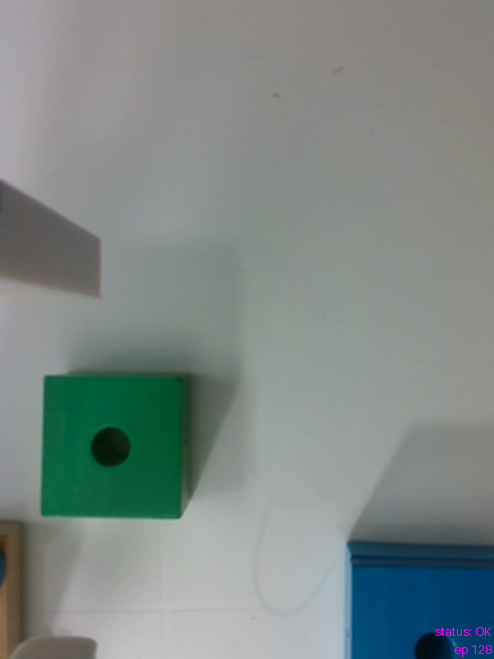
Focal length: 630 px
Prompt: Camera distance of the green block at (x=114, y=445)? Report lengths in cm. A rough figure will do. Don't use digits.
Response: Twenty-nine centimetres.

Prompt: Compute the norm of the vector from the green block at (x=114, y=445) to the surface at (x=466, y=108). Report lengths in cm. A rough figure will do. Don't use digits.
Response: Twenty-two centimetres.

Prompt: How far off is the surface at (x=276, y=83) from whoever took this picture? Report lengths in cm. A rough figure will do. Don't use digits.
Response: Twenty-nine centimetres.

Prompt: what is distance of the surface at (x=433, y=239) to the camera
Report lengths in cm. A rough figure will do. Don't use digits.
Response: Twenty-nine centimetres.

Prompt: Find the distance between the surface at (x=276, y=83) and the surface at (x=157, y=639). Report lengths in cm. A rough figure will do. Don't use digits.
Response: Twenty-six centimetres.

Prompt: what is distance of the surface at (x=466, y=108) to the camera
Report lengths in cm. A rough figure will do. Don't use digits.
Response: Twenty-nine centimetres.

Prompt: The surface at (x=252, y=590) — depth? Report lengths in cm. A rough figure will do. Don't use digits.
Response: Twenty-nine centimetres.

